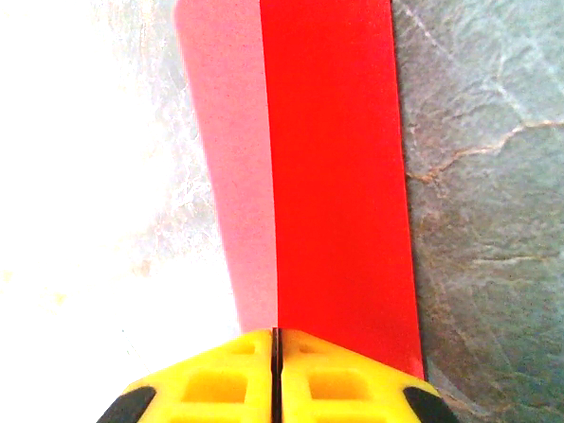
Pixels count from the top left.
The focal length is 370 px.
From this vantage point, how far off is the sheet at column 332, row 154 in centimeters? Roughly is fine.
8 cm
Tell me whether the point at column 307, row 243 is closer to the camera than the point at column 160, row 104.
Yes
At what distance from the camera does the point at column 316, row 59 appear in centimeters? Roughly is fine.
7 cm
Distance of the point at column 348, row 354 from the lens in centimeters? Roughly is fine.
8 cm
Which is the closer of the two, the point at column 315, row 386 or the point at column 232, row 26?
The point at column 315, row 386
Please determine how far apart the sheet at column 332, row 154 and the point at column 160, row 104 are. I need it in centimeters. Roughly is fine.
14 cm
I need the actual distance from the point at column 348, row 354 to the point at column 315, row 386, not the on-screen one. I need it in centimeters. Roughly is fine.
1 cm
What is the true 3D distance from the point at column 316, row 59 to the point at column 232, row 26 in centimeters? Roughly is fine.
5 cm
